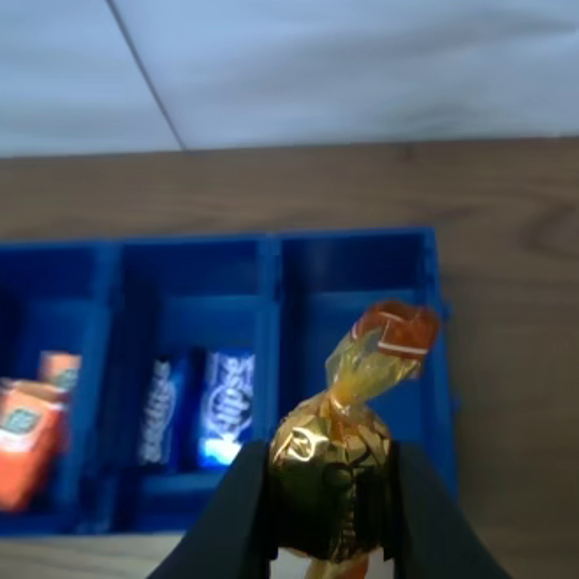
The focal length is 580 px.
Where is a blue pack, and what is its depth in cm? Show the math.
Location: (227, 396)
Edge pixels: (220, 465), (229, 351)
Span in the image = sqrt((229 - 220)^2 + (465 - 351)^2) = 114 px
Physical span: about 7.0 cm
Depth = focal length * physical span / span in the image = 580 * 7.0 / 114 = 35.6 cm
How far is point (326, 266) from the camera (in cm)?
37.8
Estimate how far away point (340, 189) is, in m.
0.456
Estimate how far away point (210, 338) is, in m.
0.402
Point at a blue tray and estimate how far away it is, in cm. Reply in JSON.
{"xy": [117, 300], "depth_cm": 33.9}
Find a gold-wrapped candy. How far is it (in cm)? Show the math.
Location: (328, 461)
Edge pixels: (282, 422), (390, 448)
Span in the image = sqrt((390 - 282)^2 + (448 - 422)^2) = 111 px
Physical span: about 1.7 cm
Depth = focal length * physical span / span in the image = 580 * 1.7 / 111 = 8.9 cm
